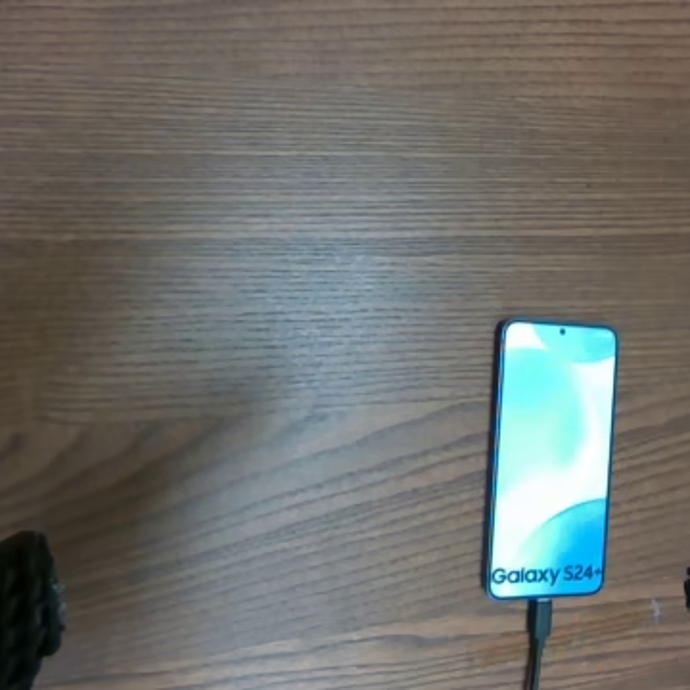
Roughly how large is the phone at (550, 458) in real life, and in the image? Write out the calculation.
Physical size ≈ 15.8 cm
Endpoints: (542, 597), (559, 322)
Size in pixels = sqrt((559 - 542)^2 + (597 - 322)^2) = 276 px
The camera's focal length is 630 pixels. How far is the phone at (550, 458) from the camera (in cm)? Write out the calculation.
Distance = focal length * physical size / size in pixels = 630 * 15.8 / 276 = 36.1 cm
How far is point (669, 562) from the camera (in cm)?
38.8
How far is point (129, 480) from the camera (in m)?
0.303
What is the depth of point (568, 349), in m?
0.356
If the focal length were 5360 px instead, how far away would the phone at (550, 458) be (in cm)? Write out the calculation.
Distance = focal length * physical size / size in pixels = 5360 * 15.8 / 276 = 306.8 cm
